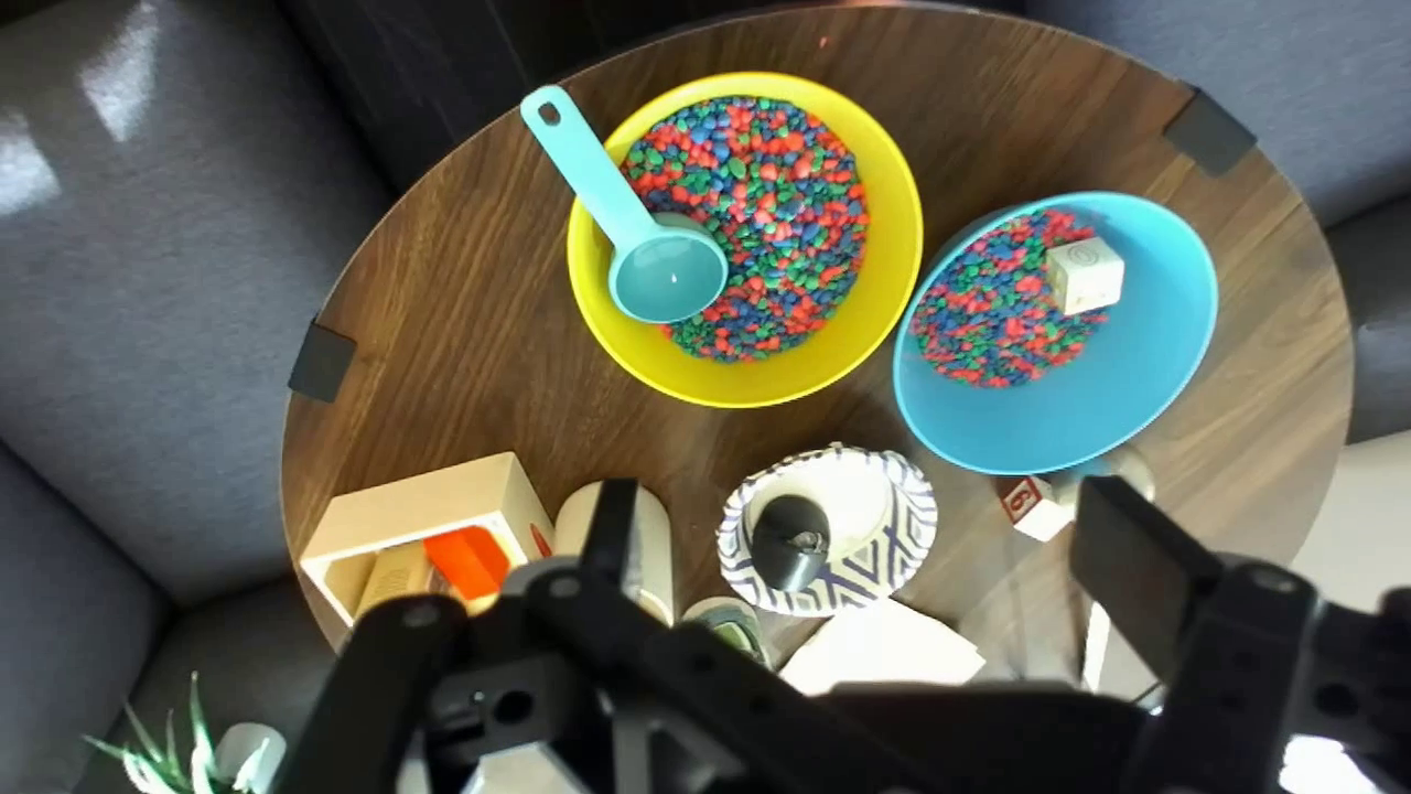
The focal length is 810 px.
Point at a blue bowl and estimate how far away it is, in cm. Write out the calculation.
Pixel: (1150, 342)
Edge pixels: (1013, 208), (1096, 456)
Apparent span = √((1096 − 1013)² + (456 − 208)²) = 262 px
True span ≈ 15.6 cm
Distance from the camera = focal length × true span ÷ apparent span = 810 × 15.6 ÷ 262 = 48.2 cm
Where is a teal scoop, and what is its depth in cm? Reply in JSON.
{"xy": [661, 270], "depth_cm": 40.9}
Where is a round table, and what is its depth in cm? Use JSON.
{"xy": [474, 332], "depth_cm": 48.2}
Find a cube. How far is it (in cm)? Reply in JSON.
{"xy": [1036, 511], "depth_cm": 55.2}
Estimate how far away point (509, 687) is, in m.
0.112
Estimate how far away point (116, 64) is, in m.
0.955
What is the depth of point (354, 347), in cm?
48.2
